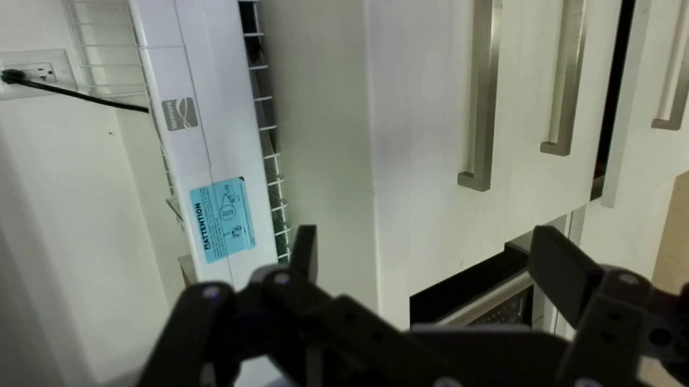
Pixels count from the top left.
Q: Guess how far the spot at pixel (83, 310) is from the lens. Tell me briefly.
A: Maybe 83.2 centimeters.
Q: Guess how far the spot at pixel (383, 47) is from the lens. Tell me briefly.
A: Maybe 31.1 centimeters.
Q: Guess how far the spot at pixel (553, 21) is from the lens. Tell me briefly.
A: Maybe 44.0 centimeters.
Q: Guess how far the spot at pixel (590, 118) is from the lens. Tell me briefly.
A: Maybe 54.4 centimeters.
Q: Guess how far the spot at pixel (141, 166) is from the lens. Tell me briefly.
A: Maybe 81.3 centimeters.
